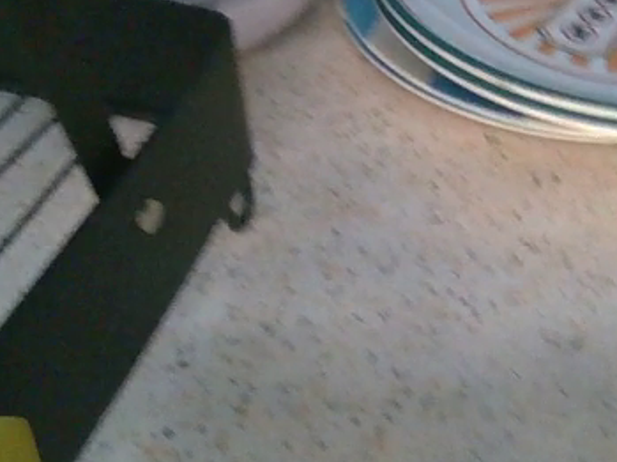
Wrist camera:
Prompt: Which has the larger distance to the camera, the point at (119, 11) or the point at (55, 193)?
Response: the point at (55, 193)

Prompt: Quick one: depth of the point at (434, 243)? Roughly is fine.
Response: 22 centimeters

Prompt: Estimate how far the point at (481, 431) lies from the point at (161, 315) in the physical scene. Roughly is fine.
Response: 9 centimeters

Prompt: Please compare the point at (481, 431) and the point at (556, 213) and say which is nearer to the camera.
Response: the point at (481, 431)

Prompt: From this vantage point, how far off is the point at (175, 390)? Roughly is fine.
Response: 20 centimeters

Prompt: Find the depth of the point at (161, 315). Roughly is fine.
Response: 19 centimeters

